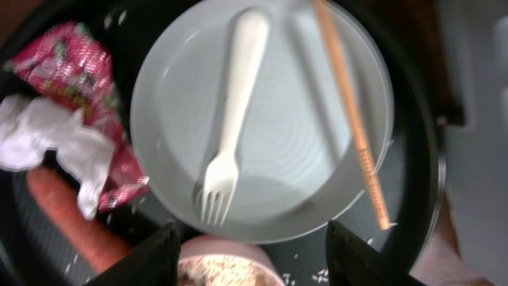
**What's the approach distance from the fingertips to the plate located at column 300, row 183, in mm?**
About 111 millimeters

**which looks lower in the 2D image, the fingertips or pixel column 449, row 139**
The fingertips

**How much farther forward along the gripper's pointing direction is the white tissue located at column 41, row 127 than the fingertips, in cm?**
About 8.6 centimeters

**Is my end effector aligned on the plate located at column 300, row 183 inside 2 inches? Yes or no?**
No

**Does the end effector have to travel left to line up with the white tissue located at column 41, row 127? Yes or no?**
Yes

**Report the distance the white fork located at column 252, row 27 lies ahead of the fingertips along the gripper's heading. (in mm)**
About 127 millimeters

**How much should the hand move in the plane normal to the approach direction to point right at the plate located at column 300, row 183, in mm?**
39 millimeters right, 54 millimeters down

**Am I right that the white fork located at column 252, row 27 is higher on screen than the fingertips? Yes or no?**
Yes

